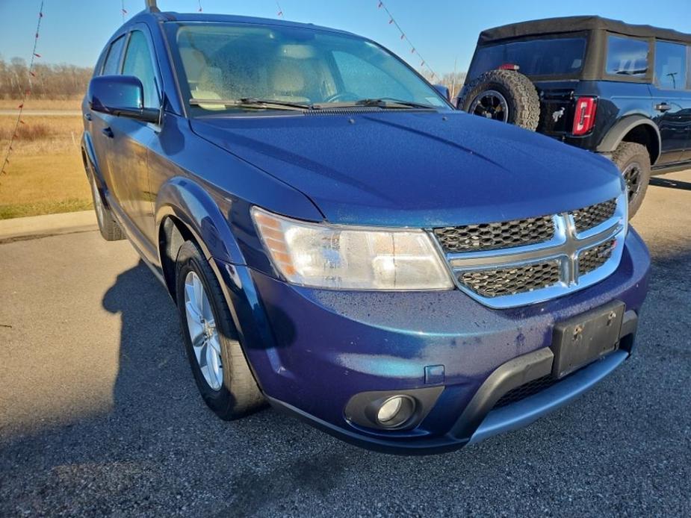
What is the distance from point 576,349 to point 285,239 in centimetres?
103

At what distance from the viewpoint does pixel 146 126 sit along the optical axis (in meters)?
2.49

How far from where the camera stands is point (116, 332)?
117 inches

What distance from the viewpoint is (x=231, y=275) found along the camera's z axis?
66.4 inches

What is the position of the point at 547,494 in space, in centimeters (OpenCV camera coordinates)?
(72, 84, 179)

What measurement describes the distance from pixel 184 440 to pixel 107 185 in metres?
2.33

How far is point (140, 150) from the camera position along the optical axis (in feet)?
8.30

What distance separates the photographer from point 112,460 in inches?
75.7

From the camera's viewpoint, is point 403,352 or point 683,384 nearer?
point 403,352

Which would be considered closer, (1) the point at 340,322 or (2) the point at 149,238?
(1) the point at 340,322

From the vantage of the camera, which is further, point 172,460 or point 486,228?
point 172,460

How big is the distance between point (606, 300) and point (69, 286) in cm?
354

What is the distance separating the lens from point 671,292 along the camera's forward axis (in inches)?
138

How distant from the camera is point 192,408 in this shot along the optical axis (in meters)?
2.24

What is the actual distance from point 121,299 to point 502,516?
2778mm

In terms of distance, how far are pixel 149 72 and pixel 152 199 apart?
71 cm

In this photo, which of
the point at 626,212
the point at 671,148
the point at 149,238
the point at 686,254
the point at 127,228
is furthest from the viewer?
the point at 671,148

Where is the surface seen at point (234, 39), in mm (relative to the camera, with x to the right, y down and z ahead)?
(-586, -1155, 2633)

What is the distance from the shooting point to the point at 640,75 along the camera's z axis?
17.1 ft

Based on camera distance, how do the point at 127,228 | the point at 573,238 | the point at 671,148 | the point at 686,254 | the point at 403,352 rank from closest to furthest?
the point at 403,352 < the point at 573,238 < the point at 127,228 < the point at 686,254 < the point at 671,148

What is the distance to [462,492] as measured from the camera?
1797 mm

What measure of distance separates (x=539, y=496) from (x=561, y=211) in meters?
1.01

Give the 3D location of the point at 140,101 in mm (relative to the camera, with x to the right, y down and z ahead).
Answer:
(-946, -730, 2309)
